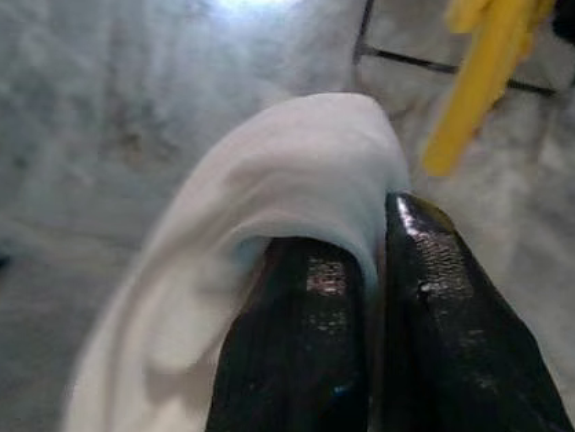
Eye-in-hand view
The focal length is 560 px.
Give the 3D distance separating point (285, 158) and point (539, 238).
100.5 centimeters
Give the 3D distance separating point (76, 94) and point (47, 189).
19.3 centimeters
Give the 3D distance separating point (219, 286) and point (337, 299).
2.9 centimeters
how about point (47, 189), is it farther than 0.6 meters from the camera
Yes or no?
yes
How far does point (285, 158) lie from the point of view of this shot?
8.7 centimeters
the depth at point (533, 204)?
102.6 centimeters
